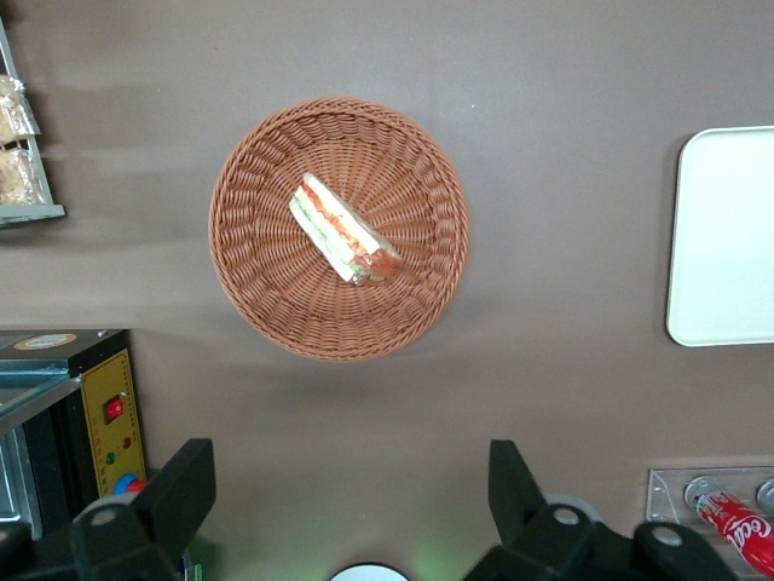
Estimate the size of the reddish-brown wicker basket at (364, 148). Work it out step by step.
True span ≈ 29.0 cm
Opposite edges: (339, 98), (339, 361)
Apparent span = 361 - 98 = 263 px
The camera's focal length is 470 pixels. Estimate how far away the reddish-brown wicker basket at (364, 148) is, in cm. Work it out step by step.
Distance from the camera = focal length * true span / apparent span = 470 * 29.0 / 263 = 51.8 cm
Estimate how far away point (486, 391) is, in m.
0.62
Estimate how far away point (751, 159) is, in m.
0.55
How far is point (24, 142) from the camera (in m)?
0.53
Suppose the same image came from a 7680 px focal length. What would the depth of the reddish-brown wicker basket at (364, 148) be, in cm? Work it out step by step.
Distance from the camera = focal length * true span / apparent span = 7680 * 29.0 / 263 = 846.8 cm
